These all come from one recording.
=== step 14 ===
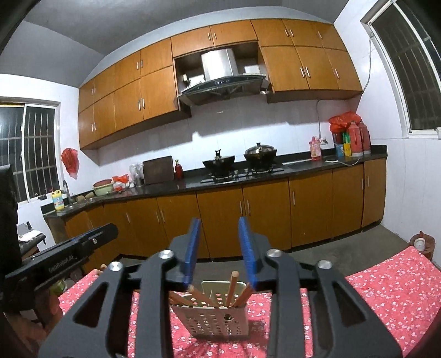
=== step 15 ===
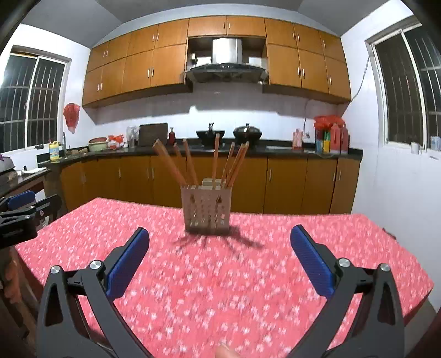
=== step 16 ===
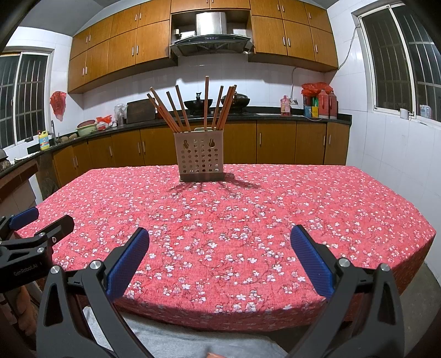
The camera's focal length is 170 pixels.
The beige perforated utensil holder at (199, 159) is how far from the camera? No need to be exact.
0.5 m.
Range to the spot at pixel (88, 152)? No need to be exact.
1.5 m.
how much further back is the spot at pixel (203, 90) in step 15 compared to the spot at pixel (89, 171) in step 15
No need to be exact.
0.4 m.
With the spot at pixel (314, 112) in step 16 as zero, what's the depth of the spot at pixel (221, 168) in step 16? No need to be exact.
-1.3 m.
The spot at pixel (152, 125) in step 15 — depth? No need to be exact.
2.0 m.
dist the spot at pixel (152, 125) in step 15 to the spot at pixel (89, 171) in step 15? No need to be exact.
1.0 m.
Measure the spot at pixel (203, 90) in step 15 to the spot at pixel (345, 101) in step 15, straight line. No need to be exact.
1.9 m.
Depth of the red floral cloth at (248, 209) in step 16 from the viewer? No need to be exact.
0.3 m.
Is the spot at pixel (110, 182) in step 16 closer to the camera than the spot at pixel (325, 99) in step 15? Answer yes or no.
Yes.
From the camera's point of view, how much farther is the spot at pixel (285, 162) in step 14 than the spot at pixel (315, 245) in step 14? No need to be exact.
0.4 m.
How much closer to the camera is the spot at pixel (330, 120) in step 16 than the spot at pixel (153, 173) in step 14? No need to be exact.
0.5 m.
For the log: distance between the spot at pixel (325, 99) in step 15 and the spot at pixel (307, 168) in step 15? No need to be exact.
1.1 m.
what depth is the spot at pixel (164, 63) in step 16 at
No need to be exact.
1.6 m.
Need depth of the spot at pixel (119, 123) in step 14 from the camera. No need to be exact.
1.6 m.
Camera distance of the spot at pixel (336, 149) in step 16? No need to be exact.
1.6 m.
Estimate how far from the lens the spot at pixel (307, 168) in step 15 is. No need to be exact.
1.5 m.
